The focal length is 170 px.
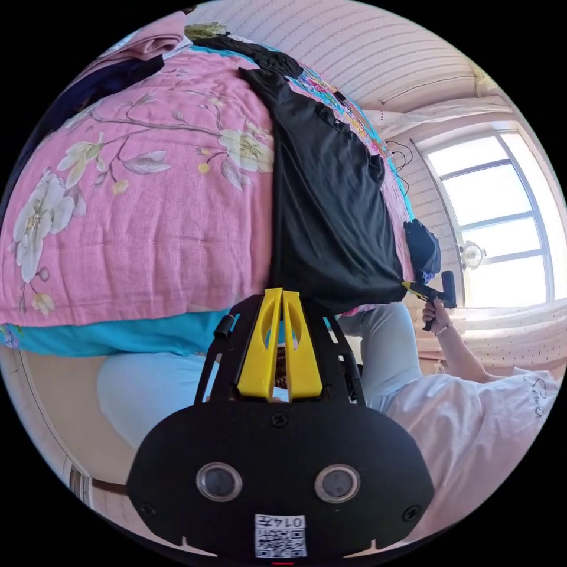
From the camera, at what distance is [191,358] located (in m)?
0.214

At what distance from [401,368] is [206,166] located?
0.635m

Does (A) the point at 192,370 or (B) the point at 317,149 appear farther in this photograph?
(B) the point at 317,149

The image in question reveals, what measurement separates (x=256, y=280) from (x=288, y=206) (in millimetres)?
131

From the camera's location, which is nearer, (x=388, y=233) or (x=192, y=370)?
(x=192, y=370)

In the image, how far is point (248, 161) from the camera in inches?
8.38

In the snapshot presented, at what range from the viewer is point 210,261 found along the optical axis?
0.180 meters

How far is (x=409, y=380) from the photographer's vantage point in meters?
0.330

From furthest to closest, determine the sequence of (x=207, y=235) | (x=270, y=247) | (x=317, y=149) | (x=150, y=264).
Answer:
(x=317, y=149)
(x=270, y=247)
(x=207, y=235)
(x=150, y=264)

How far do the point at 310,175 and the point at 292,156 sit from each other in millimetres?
56

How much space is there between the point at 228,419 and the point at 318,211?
314 millimetres

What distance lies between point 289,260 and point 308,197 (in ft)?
0.436

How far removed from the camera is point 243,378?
0.063m

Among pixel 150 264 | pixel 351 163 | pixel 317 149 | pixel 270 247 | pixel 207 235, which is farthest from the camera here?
pixel 351 163

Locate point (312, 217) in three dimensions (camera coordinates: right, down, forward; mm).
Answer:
(47, -128, 278)

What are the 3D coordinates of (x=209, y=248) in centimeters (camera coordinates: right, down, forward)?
(-8.9, -4.7, 17.8)

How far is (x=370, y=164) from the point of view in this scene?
0.557 m

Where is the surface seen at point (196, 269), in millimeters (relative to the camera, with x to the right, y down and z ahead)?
(-101, -23, 171)

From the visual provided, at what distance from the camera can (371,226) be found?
0.432 m

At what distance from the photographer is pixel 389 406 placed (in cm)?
27.5

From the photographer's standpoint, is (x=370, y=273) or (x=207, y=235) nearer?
(x=207, y=235)

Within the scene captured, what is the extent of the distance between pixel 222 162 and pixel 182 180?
66 millimetres

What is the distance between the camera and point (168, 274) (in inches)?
6.02
